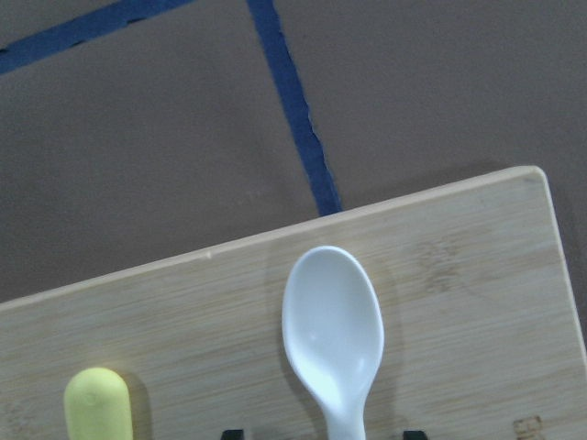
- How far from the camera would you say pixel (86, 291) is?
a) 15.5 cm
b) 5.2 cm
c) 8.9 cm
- a)
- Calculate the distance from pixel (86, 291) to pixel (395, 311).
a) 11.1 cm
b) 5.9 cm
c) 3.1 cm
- a)
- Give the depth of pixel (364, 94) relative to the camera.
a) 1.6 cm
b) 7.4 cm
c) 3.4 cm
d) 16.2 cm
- d)
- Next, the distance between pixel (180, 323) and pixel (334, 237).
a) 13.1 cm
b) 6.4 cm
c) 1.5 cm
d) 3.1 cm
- b)
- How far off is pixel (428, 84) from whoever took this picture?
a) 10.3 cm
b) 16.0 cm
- b)
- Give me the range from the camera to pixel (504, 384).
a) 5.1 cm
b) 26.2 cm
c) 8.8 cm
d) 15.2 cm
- d)
